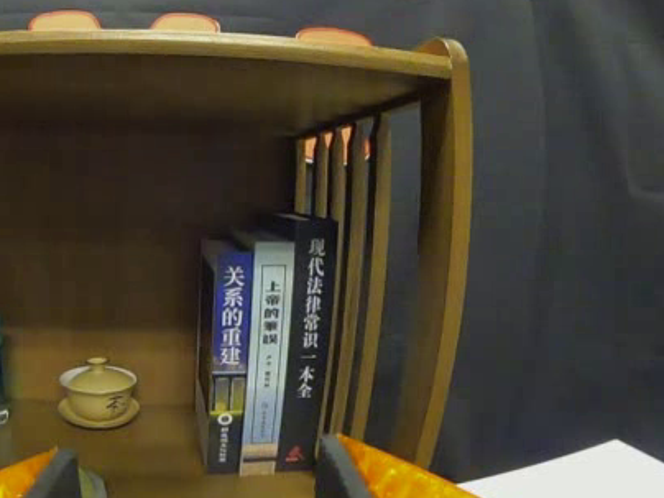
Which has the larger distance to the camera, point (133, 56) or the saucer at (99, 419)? The more distant is the saucer at (99, 419).
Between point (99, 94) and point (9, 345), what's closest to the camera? It looks like point (99, 94) is nearer.
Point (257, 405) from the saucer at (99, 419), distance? Looks like 19.9 cm.
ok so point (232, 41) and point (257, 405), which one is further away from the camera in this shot That would be point (257, 405).
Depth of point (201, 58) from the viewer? I'd estimate 26.2 cm.
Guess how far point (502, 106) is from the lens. Maybe 118.0 cm.
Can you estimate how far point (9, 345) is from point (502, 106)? Close to 113.3 cm.
